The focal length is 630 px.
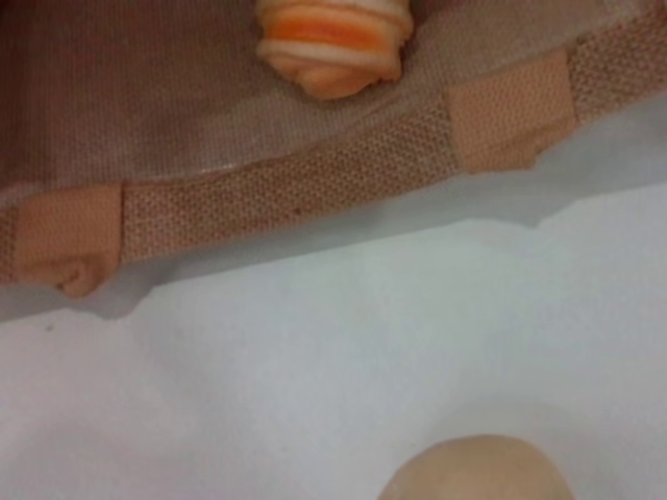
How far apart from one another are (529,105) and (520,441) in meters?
0.106

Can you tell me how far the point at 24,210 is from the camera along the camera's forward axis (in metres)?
0.232

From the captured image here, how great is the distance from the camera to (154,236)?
22.7cm

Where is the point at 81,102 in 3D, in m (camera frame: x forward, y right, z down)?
(0.251, -0.102, -0.059)

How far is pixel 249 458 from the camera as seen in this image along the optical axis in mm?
215

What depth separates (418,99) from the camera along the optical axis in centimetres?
21.4

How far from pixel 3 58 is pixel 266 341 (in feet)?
0.539

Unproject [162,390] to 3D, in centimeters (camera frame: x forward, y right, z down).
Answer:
(22.7, -6.4, 5.0)

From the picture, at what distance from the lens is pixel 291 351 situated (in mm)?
225

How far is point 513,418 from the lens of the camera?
0.684 feet

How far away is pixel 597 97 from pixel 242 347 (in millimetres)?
143

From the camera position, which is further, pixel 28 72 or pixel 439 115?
pixel 28 72

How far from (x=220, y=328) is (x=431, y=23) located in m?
0.135

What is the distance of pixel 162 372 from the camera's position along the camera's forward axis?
0.751 feet

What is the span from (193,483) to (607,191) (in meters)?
0.177

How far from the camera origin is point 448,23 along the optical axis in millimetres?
227

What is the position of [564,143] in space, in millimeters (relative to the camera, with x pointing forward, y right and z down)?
(237, 83, -40)

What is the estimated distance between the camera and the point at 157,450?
0.220 m

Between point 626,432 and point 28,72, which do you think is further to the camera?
point 28,72

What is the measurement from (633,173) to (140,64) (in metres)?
0.195
